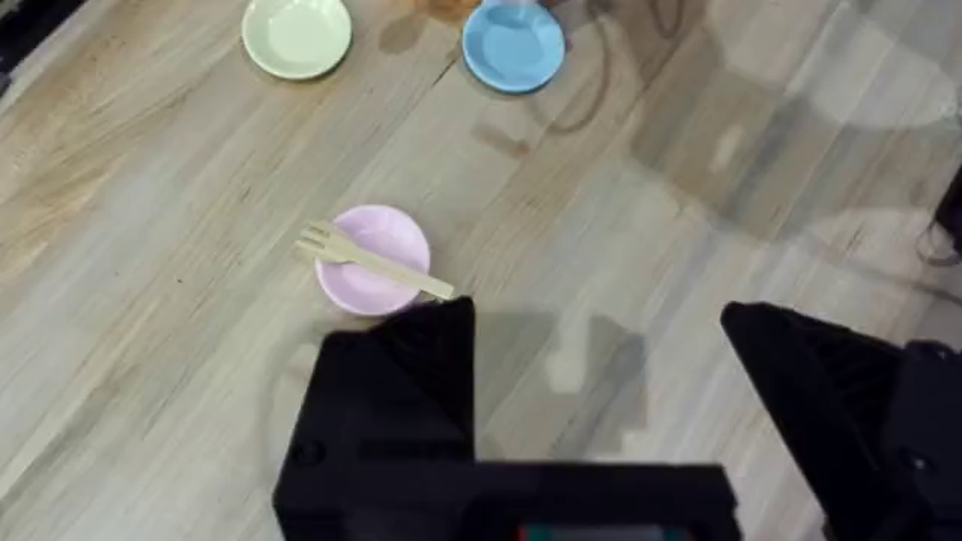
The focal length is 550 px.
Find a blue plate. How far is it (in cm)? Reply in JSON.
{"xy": [513, 39], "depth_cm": 42.9}
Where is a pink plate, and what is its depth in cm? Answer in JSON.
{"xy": [379, 226], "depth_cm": 39.2}
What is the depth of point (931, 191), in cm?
44.2
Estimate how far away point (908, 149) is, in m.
0.447
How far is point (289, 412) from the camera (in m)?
0.372
